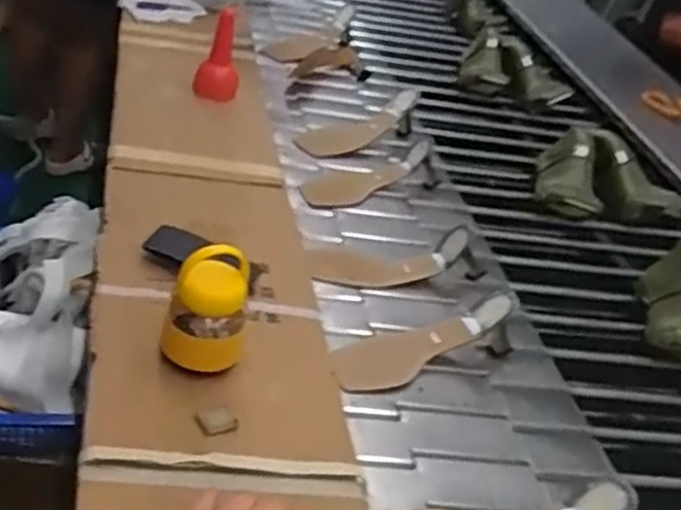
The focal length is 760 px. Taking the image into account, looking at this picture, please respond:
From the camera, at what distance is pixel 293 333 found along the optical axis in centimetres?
81.4

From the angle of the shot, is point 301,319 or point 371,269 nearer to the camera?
point 301,319

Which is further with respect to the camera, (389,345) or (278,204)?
(278,204)

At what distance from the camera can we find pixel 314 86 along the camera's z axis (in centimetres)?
143.2

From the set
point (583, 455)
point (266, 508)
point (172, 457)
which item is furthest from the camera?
point (583, 455)

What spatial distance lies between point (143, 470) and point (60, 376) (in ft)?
1.033

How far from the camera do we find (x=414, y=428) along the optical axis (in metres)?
0.805

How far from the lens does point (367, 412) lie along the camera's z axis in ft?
2.628

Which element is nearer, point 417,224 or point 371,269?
point 371,269

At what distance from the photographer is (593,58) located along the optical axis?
2085 mm

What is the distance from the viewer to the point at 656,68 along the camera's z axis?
6.251 ft

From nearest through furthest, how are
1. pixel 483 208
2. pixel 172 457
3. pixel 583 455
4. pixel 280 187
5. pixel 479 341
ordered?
pixel 172 457 < pixel 583 455 < pixel 479 341 < pixel 280 187 < pixel 483 208

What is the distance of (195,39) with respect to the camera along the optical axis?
1341 mm

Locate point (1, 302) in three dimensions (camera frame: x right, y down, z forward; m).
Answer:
(-0.435, 0.059, 0.907)

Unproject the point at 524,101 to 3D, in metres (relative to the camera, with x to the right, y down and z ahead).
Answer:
(0.332, -0.285, 1.571)

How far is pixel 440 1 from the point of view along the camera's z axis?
6.738 feet

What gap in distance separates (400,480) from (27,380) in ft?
1.454

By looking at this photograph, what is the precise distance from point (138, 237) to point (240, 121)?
394 mm

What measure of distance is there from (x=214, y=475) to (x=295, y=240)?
400mm

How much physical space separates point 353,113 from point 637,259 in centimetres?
50.7

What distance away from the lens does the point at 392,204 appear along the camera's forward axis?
3.841 feet

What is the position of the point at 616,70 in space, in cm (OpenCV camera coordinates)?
(63.0, -42.8, 201.7)

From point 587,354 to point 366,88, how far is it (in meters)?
0.664
